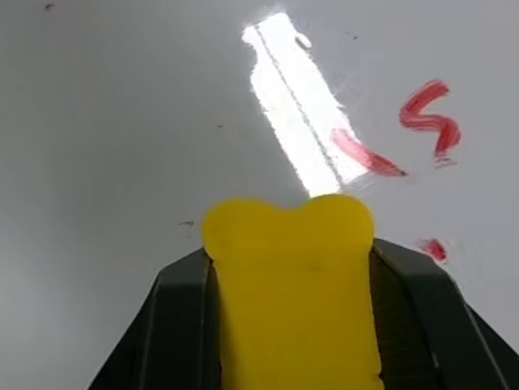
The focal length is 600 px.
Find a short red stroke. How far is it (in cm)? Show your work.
Pixel: (345, 141)
Edge pixels: (331, 132), (395, 177)
Apparent span = √((395 − 331)² + (177 − 132)²) = 78 px
Real span ≈ 1.6 cm
Depth = focal length × real span / apparent span = 600 × 1.6 / 78 = 12.3 cm
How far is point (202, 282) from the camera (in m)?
0.083
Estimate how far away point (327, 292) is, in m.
0.089
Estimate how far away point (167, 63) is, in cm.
13.2
